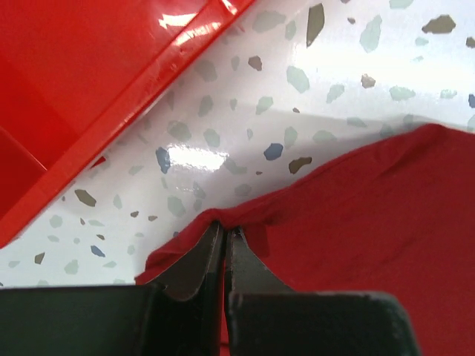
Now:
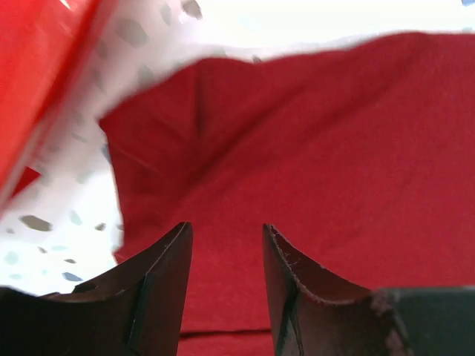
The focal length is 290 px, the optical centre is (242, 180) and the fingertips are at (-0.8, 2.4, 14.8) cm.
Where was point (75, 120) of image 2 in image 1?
[144, 126]
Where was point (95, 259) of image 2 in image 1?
[121, 240]
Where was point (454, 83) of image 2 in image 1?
[461, 170]
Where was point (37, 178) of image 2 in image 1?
[101, 162]
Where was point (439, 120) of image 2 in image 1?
[443, 196]
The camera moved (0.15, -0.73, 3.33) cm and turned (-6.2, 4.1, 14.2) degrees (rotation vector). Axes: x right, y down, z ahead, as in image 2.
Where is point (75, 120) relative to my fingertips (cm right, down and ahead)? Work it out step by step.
Match in image 1: (144, 126)
Lens distortion: small
Without the rotation = (144, 126) rotated by (6.2, -4.1, -14.2) degrees = (103, 121)
Parallax in x = 103 - 75 = 28 px
Pixels from centre = 103 - 242 = -139 px
Depth = (focal length × move right - pixels from centre × move ahead) / parallax = (290 × 0.15 - (-139) × 3.33) / 28 = (43.5 - (-462.87)) / 28 = 506.37 / 28 = 18.1 cm
Right of the camera = (x - centre x) × depth / focal length = (75 - 242) × 18.1 / 290 = -10.4 cm
Down from the camera = (y - centre y) × depth / focal length = (120 - 180) × 18.1 / 290 = -3.7 cm
Offset = (right, down, depth) - fingertips = (-10.4, -3.7, 18.1) - (-0.8, 2.4, 14.8) = (-9.6, -6.1, 3.3) cm
Between the fingers? no
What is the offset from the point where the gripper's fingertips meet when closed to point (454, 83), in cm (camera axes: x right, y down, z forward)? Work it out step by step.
Match in image 1: (461, 170)
Lens distortion: small
Without the rotation = (461, 170) rotated by (6.2, -4.1, -14.2) degrees = (421, 90)
Parallax in x = 421 - 454 = -33 px
Pixels from centre = 421 - 242 = 179 px
Depth = (focal length × move right - pixels from centre × move ahead) / parallax = (290 × 0.15 - 179 × 3.33) / (-33) = (43.5 - 596.07) / (-33) = -552.57 / (-33) = 16.7 cm
Right of the camera ≈ 12.4 cm
Down from the camera ≈ -5.7 cm
Offset = (right, down, depth) - fingertips = (12.4, -5.7, 16.7) - (-0.8, 2.4, 14.8) = (13.2, -8.1, 1.9) cm
Between the fingers? no
